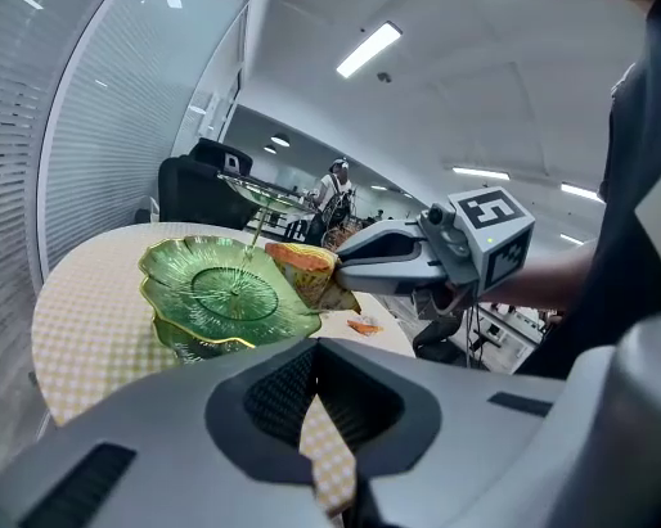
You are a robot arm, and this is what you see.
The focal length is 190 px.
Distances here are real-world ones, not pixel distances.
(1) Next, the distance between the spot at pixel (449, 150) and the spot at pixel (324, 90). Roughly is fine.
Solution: approx. 304 cm
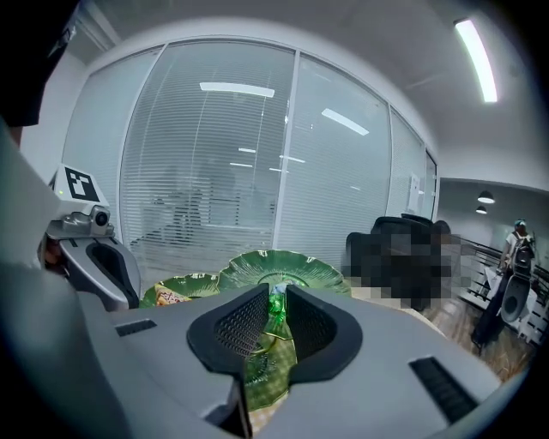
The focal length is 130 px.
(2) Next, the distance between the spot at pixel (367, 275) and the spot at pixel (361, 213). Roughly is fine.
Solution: approx. 59 cm
